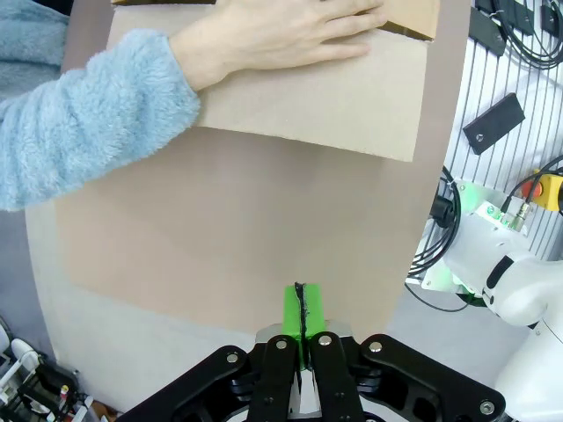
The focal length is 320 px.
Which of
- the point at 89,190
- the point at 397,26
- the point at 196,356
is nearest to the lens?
the point at 397,26

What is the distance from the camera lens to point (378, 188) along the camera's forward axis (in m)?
0.424

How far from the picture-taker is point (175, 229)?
46.0 centimetres

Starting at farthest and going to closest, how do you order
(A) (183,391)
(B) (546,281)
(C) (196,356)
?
(C) (196,356) > (B) (546,281) > (A) (183,391)

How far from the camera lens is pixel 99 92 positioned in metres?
0.218

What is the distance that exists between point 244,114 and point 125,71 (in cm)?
11.3

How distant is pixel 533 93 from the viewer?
18.95 inches

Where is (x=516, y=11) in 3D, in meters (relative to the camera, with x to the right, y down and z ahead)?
(0.484, -0.413, 0.415)

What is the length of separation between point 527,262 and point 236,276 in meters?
0.453

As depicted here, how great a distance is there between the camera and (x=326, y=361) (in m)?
0.093

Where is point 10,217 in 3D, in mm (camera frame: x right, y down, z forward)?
(-1655, 19, 1464)

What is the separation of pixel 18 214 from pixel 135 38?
190.2 cm

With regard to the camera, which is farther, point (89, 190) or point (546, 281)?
point (89, 190)

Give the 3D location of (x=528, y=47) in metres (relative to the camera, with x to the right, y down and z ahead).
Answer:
(0.521, -0.349, 0.448)

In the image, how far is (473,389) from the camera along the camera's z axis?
0.070m

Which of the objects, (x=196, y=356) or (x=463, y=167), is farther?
(x=196, y=356)

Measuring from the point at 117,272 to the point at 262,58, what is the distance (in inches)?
16.99

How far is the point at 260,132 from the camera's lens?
0.282m

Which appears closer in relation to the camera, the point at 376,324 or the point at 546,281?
the point at 546,281

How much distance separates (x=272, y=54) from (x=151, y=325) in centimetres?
169.7

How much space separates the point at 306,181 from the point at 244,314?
240 millimetres

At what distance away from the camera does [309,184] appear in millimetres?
427

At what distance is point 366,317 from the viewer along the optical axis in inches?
19.45
